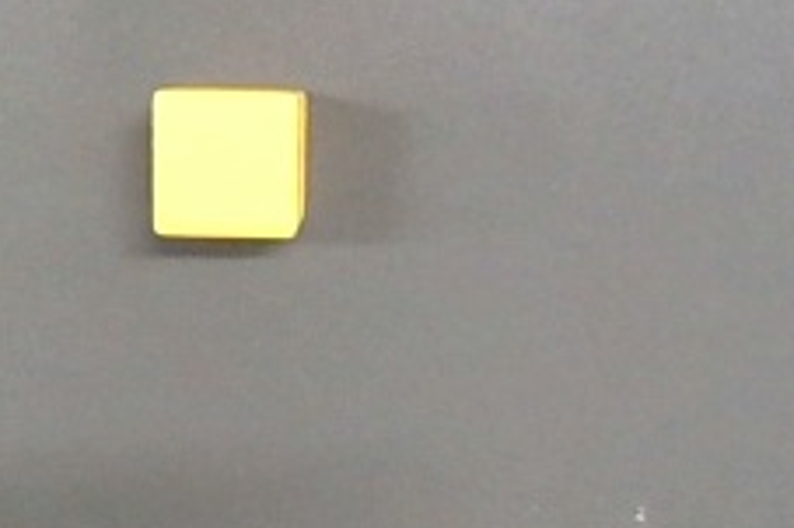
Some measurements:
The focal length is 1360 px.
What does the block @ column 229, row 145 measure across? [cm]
5.2cm
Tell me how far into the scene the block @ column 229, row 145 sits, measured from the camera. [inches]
18.4in
